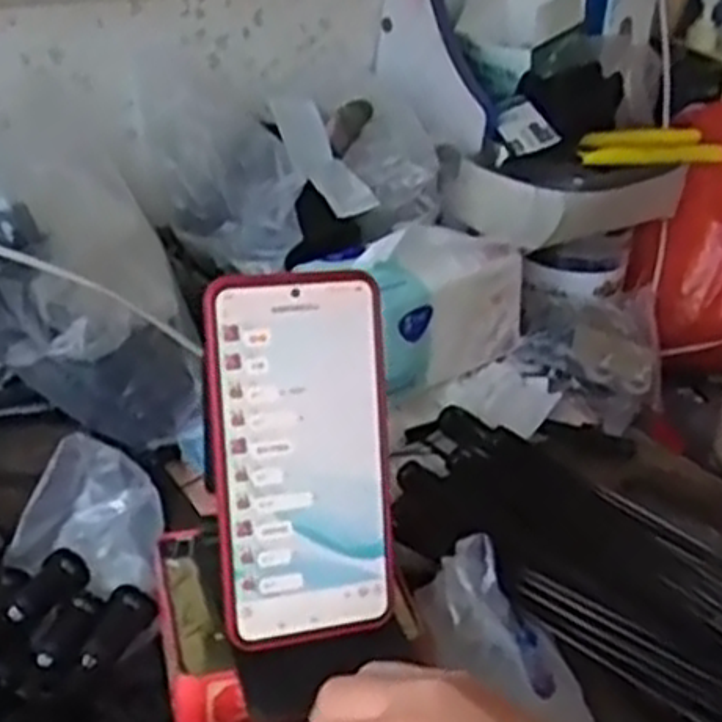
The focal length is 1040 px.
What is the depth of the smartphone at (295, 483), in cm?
46.2
